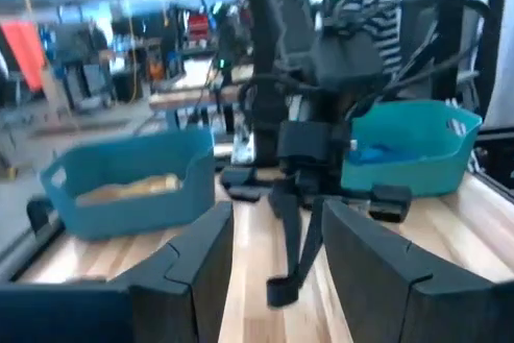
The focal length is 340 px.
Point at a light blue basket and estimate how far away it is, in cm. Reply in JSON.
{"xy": [127, 160], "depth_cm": 66.4}
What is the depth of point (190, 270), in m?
0.062
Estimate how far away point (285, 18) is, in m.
0.427
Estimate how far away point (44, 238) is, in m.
0.540
